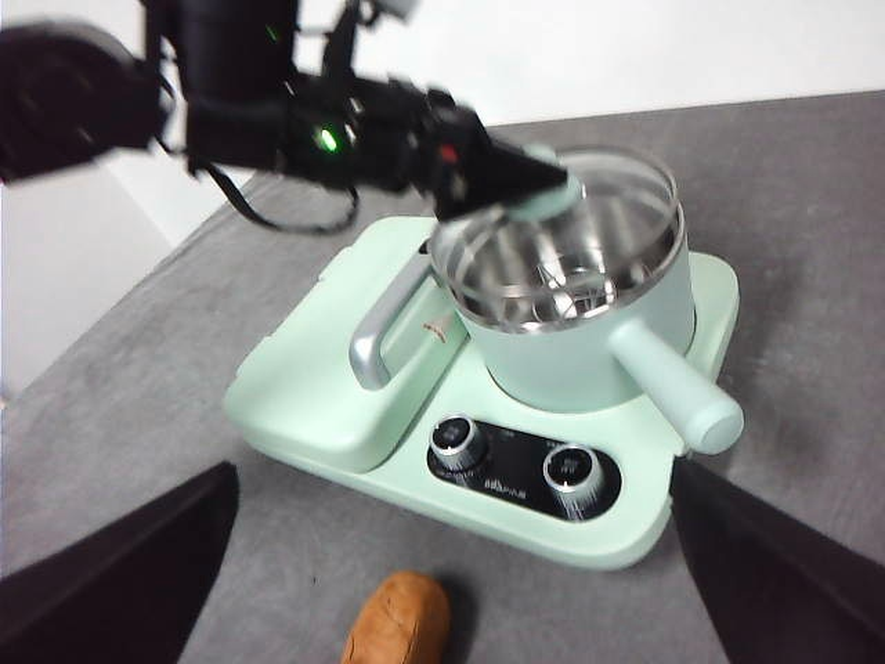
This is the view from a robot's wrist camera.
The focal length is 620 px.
Q: Rejecting the object shown higher in the frame, which of the lid located at column 650, row 208 or the steamer located at column 595, row 353 would be chosen?
A: the steamer
Q: After a horizontal flip (left swapped with right), which half of the image would the lid located at column 650, row 208 be in, left or right?
A: left
